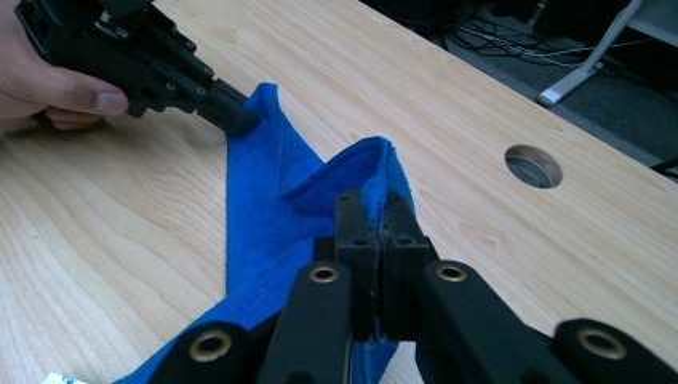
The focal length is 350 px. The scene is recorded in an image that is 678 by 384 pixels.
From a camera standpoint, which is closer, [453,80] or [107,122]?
[107,122]

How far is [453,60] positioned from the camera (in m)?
0.385

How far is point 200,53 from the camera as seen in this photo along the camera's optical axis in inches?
13.56

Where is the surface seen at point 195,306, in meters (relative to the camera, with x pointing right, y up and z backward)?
(-0.082, -0.066, -0.199)

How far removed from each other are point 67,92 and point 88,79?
1.3cm

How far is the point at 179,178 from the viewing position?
0.251m

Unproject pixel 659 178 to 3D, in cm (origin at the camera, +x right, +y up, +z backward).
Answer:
(28.2, 1.2, -30.3)

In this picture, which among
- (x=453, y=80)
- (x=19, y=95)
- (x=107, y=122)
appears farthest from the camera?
(x=453, y=80)

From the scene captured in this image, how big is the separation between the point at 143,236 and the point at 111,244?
1.8 cm

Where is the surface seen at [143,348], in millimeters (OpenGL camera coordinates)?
(-104, -83, -183)

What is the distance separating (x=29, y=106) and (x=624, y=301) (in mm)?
405

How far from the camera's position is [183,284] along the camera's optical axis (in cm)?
20.5

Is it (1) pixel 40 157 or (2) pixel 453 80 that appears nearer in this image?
(1) pixel 40 157

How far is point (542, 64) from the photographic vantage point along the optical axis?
1673 millimetres

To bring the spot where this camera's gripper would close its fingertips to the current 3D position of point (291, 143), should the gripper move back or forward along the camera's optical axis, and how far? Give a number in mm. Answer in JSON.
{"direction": "forward", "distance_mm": 145}

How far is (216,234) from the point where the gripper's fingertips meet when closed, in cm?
14.6

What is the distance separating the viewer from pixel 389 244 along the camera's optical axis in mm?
80

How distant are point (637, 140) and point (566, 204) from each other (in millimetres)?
1538

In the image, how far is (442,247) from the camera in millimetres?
239

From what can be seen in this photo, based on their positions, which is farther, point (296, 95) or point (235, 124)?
point (296, 95)

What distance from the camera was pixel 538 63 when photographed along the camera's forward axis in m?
1.675

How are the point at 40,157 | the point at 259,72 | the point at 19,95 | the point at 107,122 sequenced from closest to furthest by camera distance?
the point at 19,95
the point at 40,157
the point at 107,122
the point at 259,72

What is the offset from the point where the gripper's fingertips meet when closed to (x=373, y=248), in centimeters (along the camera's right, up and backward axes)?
(-0.1, -0.6, 3.5)

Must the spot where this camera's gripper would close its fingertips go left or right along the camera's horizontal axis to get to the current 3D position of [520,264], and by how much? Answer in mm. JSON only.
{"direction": "right", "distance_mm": 116}

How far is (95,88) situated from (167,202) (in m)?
0.081

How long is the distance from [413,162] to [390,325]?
21.8 centimetres

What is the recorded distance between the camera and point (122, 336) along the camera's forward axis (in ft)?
0.607
